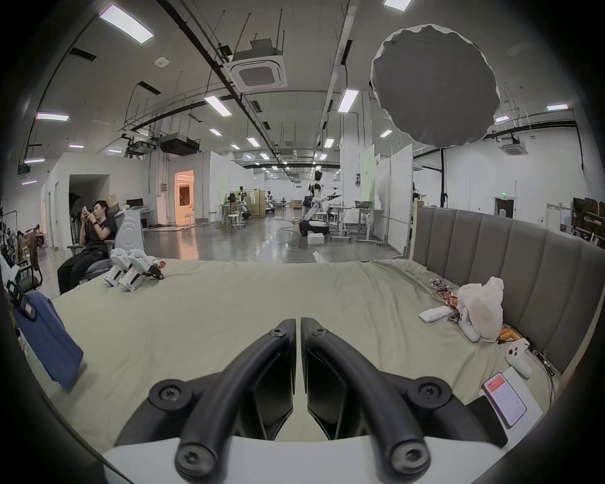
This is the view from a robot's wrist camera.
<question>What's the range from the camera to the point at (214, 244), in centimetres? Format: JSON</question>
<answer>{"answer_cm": 362.0}</answer>
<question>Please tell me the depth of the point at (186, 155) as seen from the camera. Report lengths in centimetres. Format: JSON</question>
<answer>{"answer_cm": 587.7}</answer>
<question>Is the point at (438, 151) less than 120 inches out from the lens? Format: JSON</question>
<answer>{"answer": false}</answer>
